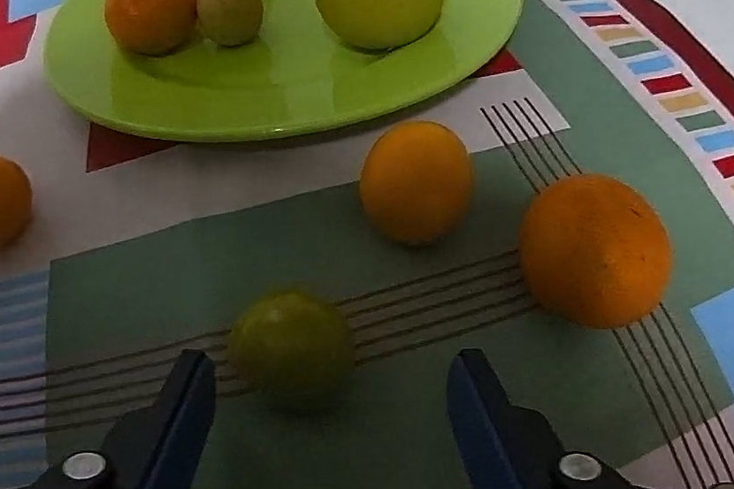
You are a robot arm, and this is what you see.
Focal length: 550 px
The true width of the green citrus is 0.028m.
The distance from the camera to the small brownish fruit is 0.205m.
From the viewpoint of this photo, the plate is 0.181m away.
